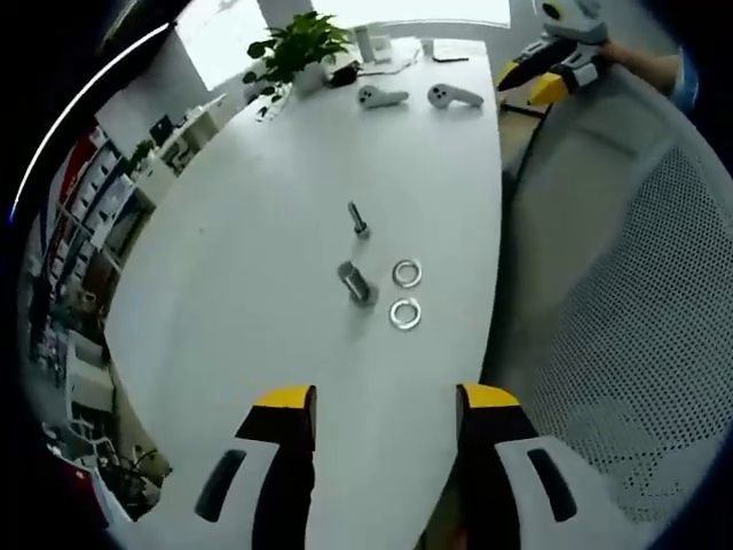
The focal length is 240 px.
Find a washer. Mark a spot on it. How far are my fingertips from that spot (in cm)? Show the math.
Where the fingertips would meet: pixel (375, 370), depth ≈ 12.4 cm
Washer: pixel (406, 303), depth ≈ 27.4 cm
Ahead = object depth - fingertip depth = 27.4 - 12.4 = 15.0 cm
Right of the fingertips ≈ 3.2 cm
Down from the fingertips ≈ -2.1 cm
Distance = √(ahead² + right² + down²) = √(15.0² + 3.2² + (-2.1)²) = 15.5 cm
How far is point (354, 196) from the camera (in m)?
0.367
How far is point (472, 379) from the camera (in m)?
0.223
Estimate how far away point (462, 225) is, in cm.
30.4
